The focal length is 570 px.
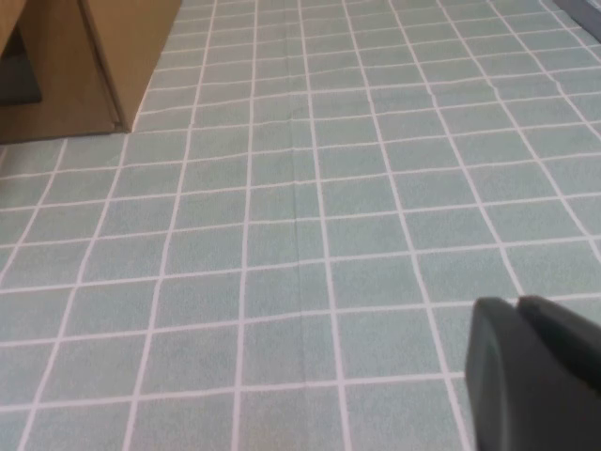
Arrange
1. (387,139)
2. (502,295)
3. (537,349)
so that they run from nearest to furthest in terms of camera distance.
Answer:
1. (537,349)
2. (502,295)
3. (387,139)

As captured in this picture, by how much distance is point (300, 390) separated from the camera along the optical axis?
258mm

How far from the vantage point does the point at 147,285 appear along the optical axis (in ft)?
1.045

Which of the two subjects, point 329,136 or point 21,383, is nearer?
point 21,383

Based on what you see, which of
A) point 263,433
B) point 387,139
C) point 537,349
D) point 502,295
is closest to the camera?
point 537,349

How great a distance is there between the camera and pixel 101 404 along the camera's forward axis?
0.262m

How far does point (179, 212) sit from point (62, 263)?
7.6 cm

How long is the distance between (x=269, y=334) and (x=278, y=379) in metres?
0.027

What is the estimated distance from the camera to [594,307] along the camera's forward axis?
278 mm

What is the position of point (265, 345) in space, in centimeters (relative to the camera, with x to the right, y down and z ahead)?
(-1.4, 5.6, 27.9)

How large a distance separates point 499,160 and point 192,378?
24.2 cm

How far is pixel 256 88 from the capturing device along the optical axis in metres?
0.487

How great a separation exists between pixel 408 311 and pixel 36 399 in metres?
0.184

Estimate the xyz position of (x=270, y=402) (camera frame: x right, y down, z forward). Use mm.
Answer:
(-10, 76, 255)

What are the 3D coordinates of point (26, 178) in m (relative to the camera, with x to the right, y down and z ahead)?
(-0.192, -0.039, 0.412)

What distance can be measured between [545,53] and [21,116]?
427 mm

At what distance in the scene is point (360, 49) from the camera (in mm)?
527

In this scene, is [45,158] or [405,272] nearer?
[405,272]

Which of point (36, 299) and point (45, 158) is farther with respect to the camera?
point (45, 158)

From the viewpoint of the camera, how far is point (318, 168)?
0.389 meters

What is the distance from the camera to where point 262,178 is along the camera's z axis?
38.6cm

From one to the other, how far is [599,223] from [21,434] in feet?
1.037

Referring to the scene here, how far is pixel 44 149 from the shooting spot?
1.444ft
